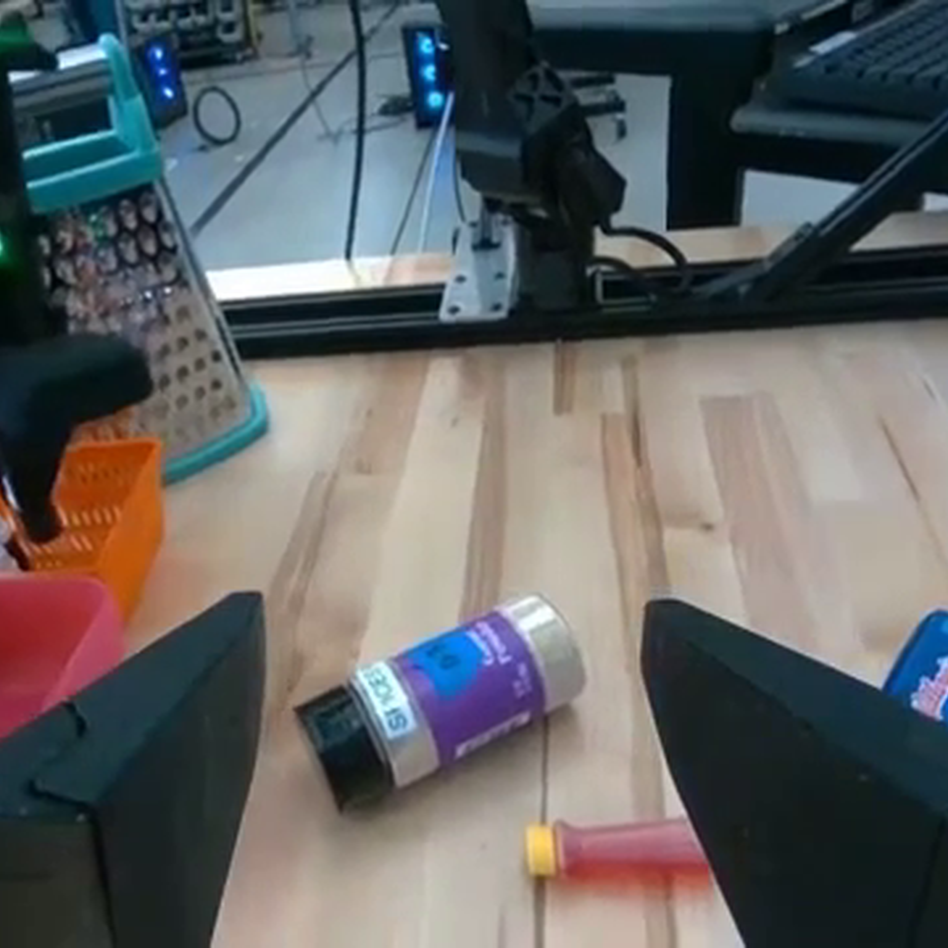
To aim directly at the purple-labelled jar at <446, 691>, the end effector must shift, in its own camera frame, down.
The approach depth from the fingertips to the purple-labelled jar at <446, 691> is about 180 mm.
